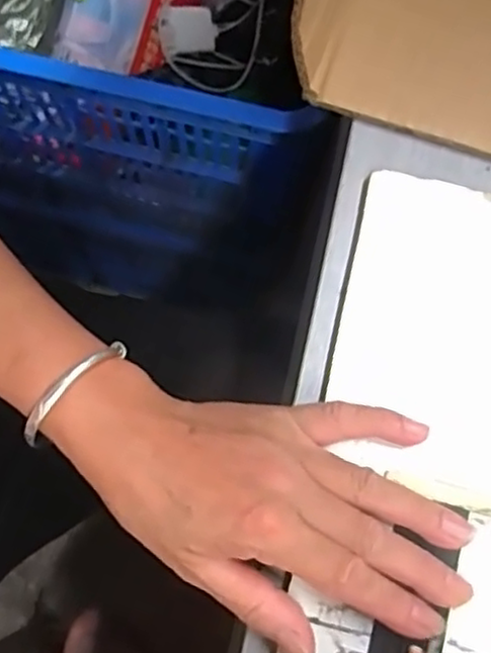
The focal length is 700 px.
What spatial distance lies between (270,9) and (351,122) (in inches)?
17.42

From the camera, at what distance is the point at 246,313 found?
874mm

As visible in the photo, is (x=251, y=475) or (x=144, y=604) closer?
(x=251, y=475)

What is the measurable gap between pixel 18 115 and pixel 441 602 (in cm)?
55.4

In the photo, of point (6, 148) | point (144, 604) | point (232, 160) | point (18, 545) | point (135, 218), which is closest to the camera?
point (18, 545)

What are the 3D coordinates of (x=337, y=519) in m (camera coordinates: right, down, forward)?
(0.039, 0.083, 0.300)

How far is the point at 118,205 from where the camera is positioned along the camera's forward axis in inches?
30.99

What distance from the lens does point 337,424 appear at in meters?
0.317

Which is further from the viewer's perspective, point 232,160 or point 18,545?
point 232,160

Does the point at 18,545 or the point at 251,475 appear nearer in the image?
the point at 251,475

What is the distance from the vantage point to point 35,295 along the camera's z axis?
349 millimetres

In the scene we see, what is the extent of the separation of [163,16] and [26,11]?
142 mm

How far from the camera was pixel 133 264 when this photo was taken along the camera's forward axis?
2.785ft

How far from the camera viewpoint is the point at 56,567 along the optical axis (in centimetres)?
98.7

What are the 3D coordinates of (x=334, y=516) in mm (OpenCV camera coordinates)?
(38, 82, 300)

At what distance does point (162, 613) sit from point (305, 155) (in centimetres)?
65.1

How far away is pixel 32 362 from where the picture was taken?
32.2 centimetres

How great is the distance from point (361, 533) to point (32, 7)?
62.1 cm

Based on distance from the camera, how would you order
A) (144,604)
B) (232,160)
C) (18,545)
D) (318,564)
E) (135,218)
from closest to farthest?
(318,564)
(18,545)
(232,160)
(135,218)
(144,604)

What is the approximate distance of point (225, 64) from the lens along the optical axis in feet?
2.483

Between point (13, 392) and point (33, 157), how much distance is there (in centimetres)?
47.9

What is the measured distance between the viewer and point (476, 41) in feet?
1.464

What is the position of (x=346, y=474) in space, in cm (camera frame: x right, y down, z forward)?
(4.4, 6.5, 30.8)
